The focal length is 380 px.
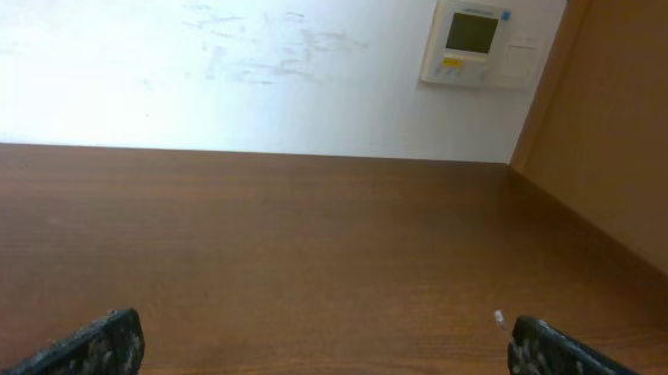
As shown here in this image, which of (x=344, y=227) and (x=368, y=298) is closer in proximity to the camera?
(x=368, y=298)

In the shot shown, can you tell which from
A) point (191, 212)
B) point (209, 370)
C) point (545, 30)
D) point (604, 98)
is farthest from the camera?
point (545, 30)

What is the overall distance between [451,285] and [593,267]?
218mm

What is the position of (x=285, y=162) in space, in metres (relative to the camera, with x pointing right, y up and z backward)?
(-0.078, 0.040, -0.611)

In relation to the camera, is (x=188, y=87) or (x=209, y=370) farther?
(x=188, y=87)

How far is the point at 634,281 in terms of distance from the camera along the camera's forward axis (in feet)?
1.541

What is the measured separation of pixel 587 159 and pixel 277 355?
0.585 metres

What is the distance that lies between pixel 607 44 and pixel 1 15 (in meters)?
0.839

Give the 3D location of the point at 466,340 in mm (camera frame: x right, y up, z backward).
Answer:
(118, -136, -338)

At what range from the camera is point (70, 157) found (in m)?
0.517

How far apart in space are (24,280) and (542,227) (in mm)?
617

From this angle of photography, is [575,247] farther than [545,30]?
No

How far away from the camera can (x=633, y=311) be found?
1.358 ft

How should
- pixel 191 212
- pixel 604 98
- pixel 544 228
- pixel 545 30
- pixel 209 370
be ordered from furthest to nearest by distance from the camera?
pixel 545 30 > pixel 604 98 > pixel 544 228 > pixel 191 212 > pixel 209 370

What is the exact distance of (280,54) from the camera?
561mm

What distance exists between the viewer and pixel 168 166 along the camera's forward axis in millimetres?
537

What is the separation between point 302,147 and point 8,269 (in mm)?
414

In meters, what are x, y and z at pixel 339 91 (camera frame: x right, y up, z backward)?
(0.008, 0.153, -0.610)

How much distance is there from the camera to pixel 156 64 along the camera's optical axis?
52.6cm

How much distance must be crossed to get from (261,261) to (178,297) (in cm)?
8.8

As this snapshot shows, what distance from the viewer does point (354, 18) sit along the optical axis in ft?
1.845

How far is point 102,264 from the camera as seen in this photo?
0.349 m

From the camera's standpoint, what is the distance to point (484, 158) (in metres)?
0.754
